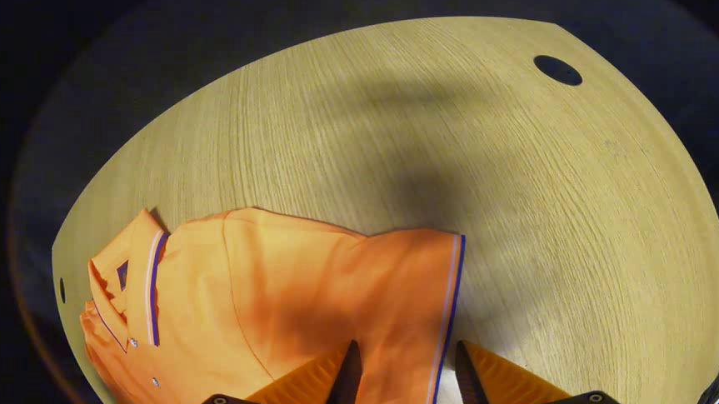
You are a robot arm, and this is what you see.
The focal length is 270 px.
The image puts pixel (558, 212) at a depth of 5.2 in.
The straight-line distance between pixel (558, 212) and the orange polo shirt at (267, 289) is 7.4 in.
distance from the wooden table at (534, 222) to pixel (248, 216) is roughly 7.0 in
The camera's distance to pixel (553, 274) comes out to 4.7 in.
